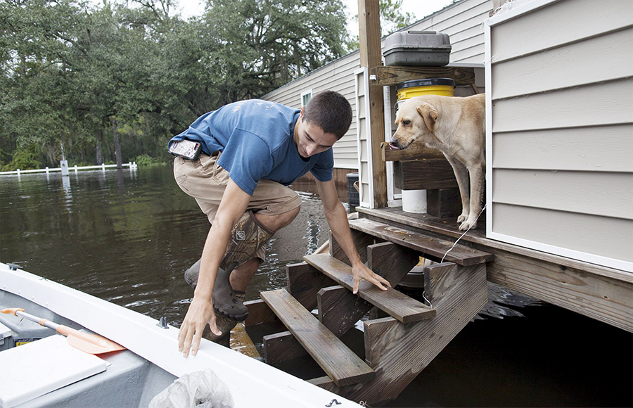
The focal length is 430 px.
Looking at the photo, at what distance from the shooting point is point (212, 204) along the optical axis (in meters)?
2.69

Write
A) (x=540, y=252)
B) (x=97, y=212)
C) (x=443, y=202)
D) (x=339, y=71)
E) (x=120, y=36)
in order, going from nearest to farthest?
(x=540, y=252), (x=443, y=202), (x=97, y=212), (x=339, y=71), (x=120, y=36)

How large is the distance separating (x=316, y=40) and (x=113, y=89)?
1160 cm

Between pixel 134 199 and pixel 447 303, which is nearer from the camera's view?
pixel 447 303

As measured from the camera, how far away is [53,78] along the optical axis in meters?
20.5

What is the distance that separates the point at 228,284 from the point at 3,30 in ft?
77.0

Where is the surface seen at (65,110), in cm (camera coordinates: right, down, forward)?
(-1234, -461, 2092)

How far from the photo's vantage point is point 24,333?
2279 millimetres

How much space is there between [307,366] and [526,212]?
173 centimetres

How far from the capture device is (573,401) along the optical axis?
2.43 m

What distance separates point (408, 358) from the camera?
223 cm

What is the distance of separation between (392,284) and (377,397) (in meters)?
0.94

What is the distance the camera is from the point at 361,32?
144 inches

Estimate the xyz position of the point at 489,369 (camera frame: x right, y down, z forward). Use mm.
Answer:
(1142, 1096, 2820)

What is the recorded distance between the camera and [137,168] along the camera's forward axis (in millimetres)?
32906

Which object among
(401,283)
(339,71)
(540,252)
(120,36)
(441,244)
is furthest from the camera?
(120,36)

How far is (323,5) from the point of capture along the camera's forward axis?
81.8 feet

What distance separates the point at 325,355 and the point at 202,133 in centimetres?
145

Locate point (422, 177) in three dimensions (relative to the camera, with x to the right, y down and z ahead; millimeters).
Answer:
(774, -193, 3119)

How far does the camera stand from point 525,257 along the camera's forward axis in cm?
221

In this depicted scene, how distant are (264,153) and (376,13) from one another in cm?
221

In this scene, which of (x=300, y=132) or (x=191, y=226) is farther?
(x=191, y=226)

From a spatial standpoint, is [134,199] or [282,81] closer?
[134,199]
